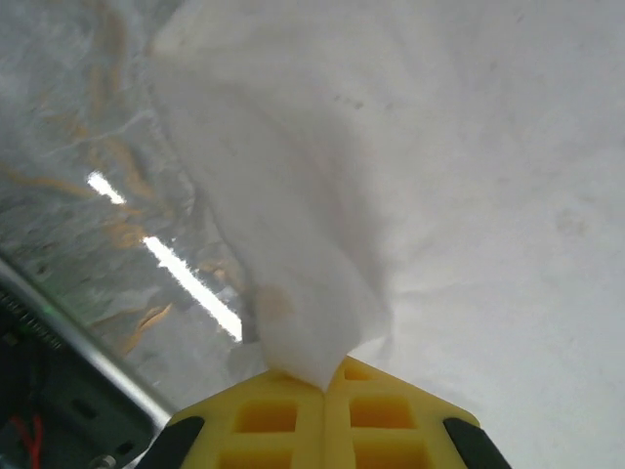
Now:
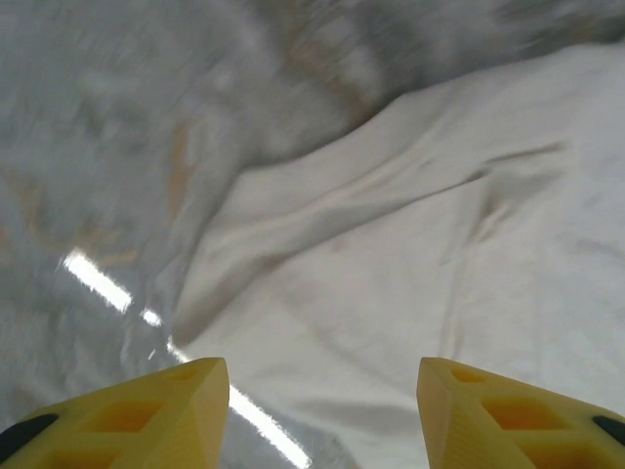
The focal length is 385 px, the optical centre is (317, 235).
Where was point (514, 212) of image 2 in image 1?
out of view
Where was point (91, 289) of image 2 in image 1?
out of view
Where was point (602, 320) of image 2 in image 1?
out of view
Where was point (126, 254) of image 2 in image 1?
out of view
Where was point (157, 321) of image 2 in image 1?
out of view
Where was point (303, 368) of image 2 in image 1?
[399, 22]
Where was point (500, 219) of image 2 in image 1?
out of view
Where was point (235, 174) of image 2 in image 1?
out of view
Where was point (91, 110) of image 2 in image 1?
out of view
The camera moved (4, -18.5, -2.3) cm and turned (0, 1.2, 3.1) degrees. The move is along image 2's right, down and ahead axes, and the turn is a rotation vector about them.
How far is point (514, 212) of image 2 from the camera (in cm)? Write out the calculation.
Match in image 1: out of view, so can't triangulate
Depth ≈ 21.3 cm
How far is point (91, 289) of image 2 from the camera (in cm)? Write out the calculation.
Match in image 1: out of view, so can't triangulate
Depth ≈ 18.6 cm
